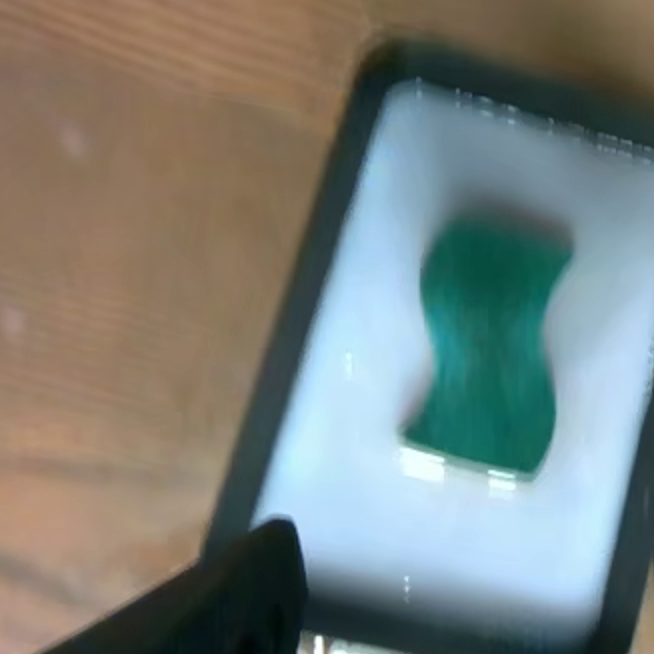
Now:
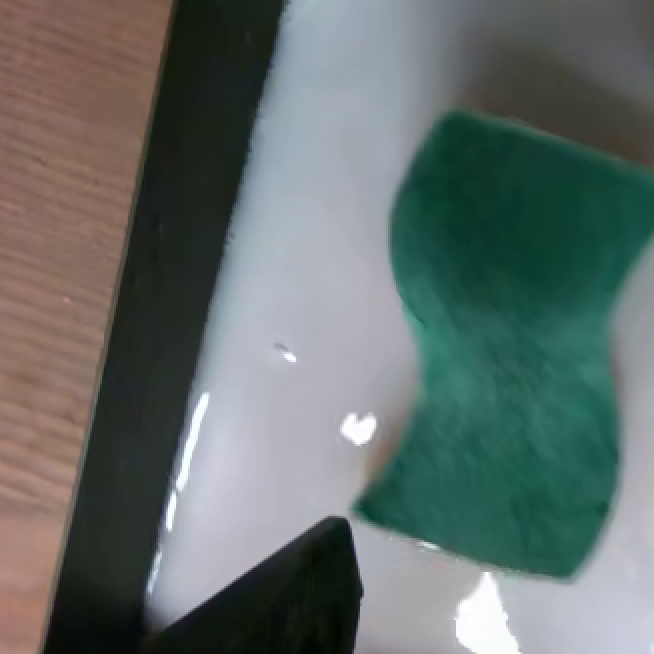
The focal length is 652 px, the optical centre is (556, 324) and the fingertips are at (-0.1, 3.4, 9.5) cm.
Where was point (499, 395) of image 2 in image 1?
[482, 367]
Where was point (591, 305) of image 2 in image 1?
[530, 313]
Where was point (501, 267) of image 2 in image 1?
[481, 295]
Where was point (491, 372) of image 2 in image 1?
[478, 355]
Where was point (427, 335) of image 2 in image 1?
[439, 337]
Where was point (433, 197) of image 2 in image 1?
[445, 262]
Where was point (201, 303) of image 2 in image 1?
[303, 330]
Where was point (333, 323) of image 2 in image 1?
[380, 339]
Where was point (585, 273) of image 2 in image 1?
[525, 295]
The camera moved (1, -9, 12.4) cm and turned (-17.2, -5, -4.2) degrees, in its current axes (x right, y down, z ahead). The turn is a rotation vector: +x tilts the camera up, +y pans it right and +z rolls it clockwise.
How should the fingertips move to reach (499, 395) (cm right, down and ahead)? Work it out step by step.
In image 1: (482, 367)
Lens distortion: small
Without the rotation = (482, 367) rotated by (17.2, 5, 4.2) degrees = (543, 165)
Parallax in y = 165 - 395 = -230 px
Pixels from centre = 165 - 324 = -159 px
Depth = (focal length × move down - pixels from centre × move ahead) / parallax = (652 × (-9) - (-159) × 12.4) / (-230) = (-5868 - (-1971.6)) / (-230) = -3896.4 / (-230) = 16.9 cm
Right of the camera = (x - centre x) × depth / focal length = (499 - 556) × 16.9 / 652 = -1.5 cm
Down from the camera = (y - centre y) × depth / focal length = (395 - 324) × 16.9 / 652 = 1.8 cm
Offset = (right, down, depth) - fingertips = (-1.5, 1.8, 16.9) - (-0.1, 3.4, 9.5) = (-1.4, -1.6, 7.4) cm
If I closed now, would that point be between the fingertips? no
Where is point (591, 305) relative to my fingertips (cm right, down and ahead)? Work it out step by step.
In image 1: (530, 313)
Lens distortion: small
Without the rotation = (530, 313) rotated by (17.2, 5, 4.2) degrees = (596, 110)
Parallax in y = 110 - 305 = -195 px
Pixels from centre = 110 - 324 = -214 px
Depth = (focal length × move down - pixels from centre × move ahead) / parallax = (652 × (-9) - (-214) × 12.4) / (-195) = (-5868 - (-2653.6)) / (-195) = -3214.4 / (-195) = 16.5 cm
Right of the camera = (x - centre x) × depth / focal length = (591 - 556) × 16.5 / 652 = 0.9 cm
Down from the camera = (y - centre y) × depth / focal length = (305 - 324) × 16.5 / 652 = -0.5 cm
Offset = (right, down, depth) - fingertips = (0.9, -0.5, 16.5) - (-0.1, 3.4, 9.5) = (1.0, -3.9, 7.0) cm
If I closed now, would that point be between the fingertips? no
